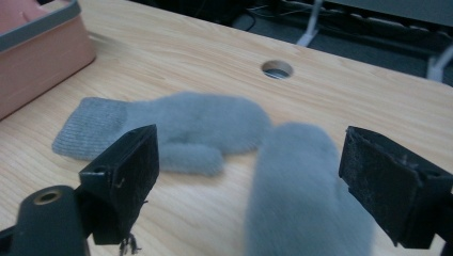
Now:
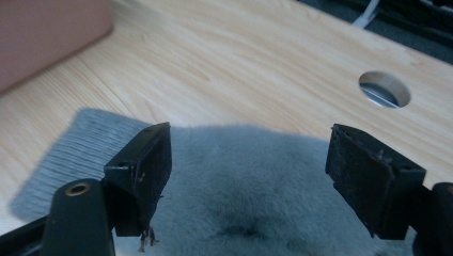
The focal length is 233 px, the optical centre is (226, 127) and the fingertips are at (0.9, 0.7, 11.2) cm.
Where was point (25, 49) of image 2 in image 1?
[41, 73]
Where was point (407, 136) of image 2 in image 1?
[289, 92]
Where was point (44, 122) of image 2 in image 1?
[58, 115]
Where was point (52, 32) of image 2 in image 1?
[58, 61]
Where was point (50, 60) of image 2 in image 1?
[56, 80]
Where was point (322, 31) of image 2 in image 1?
[239, 41]
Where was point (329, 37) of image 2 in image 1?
[244, 44]
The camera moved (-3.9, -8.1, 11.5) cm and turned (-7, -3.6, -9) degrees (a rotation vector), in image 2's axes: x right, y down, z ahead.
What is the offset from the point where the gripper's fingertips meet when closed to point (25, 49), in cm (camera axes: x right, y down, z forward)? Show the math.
Same point in image 1: (41, 73)
Lens distortion: small
With the camera's turn undone = (41, 73) rotated by (7, 3.6, 9) degrees = (69, 18)
Disparity in x = 69 - 25 = 44 px
Pixels from centre = 69 - 226 = -157 px
Depth = (focal length * move right - pixels from centre * move ahead) / disparity = (233 * (-3.9) - (-157) * 11.5) / 44 = (-908.7 - (-1805.5)) / 44 = 896.8 / 44 = 20.4 cm
Right of the camera ≈ -17.8 cm
Down from the camera ≈ -7.0 cm
From the fingertips = (right, down, depth) - fingertips = (-17.8, -7.0, 20.4) - (0.9, 0.7, 11.2) = (-18.7, -7.7, 9.2) cm
Between the fingers? no
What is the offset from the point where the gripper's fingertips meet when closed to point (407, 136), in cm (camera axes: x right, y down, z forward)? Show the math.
Same point in image 1: (289, 92)
Lens distortion: small
With the camera's turn undone = (289, 92) rotated by (7, 3.6, 9) degrees = (314, 73)
Disparity in x = 314 - 407 = -93 px
Pixels from centre = 314 - 226 = 88 px
Depth = (focal length * move right - pixels from centre * move ahead) / disparity = (233 * (-3.9) - 88 * 11.5) / (-93) = (-908.7 - 1012) / (-93) = -1920.7 / (-93) = 20.7 cm
Right of the camera ≈ 16.3 cm
Down from the camera ≈ 0.7 cm
From the fingertips = (right, down, depth) - fingertips = (16.3, 0.7, 20.7) - (0.9, 0.7, 11.2) = (15.4, 0.0, 9.5) cm
Between the fingers? no
